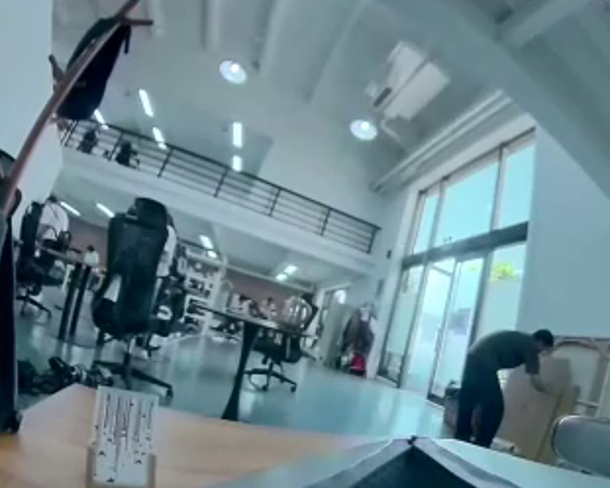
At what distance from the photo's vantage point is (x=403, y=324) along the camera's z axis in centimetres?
517.2

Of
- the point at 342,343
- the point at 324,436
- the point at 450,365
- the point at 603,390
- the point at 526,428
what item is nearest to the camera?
the point at 324,436

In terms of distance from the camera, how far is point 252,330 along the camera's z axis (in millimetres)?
1828

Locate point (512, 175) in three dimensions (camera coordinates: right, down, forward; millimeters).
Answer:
(3037, -1185, 3764)

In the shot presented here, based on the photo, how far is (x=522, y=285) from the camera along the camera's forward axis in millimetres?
2636

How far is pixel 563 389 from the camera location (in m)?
1.585

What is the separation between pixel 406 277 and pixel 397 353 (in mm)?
1572

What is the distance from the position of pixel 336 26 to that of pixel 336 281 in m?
4.959

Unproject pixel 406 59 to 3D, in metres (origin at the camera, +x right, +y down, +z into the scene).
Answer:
(1.465, -3.127, 4.466)

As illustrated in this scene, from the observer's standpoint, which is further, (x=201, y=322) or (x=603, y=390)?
(x=201, y=322)

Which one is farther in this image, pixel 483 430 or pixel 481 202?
pixel 481 202

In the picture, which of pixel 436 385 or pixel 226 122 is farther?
pixel 226 122

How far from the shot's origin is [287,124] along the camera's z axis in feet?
21.205

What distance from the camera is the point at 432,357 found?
13.376 ft

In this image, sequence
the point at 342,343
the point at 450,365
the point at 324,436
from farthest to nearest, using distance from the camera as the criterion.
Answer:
the point at 342,343
the point at 450,365
the point at 324,436

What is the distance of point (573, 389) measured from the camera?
153.3 cm

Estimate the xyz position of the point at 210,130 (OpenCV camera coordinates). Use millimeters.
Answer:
(-1982, -2321, 6318)

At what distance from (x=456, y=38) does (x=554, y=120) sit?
0.843 meters

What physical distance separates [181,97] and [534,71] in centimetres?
633.0

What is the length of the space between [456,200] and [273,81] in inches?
175.73

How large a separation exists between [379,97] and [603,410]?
5530mm

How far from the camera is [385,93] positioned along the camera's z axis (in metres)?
4.939

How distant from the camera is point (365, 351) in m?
5.359
